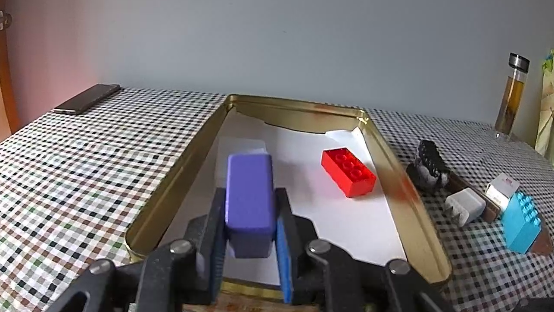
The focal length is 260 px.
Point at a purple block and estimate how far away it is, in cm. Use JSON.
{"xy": [250, 207], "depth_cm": 9.6}
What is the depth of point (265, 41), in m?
0.49
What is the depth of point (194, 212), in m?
0.21
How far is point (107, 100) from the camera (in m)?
0.45
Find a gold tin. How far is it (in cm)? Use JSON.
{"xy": [420, 242], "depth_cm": 14.4}
